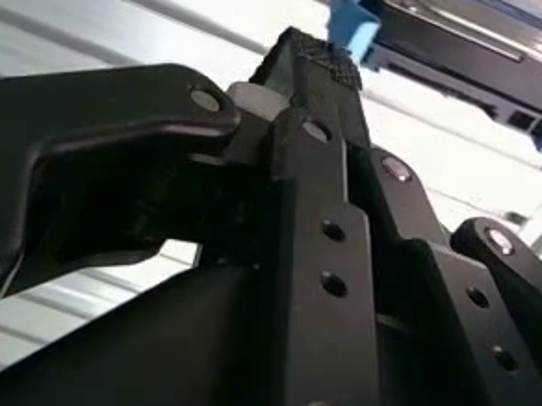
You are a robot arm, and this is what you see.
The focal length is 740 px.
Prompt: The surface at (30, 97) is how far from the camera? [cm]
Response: The depth is 9.4cm.

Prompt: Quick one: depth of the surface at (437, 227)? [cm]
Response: I'd estimate 12.1cm.

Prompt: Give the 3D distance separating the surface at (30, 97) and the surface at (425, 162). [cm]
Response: Approximately 35.5cm.

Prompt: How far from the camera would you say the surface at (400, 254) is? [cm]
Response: Approximately 10.9cm.

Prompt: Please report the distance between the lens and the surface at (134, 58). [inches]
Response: Depth: 15.3in.

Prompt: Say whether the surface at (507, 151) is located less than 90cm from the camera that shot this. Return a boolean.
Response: True

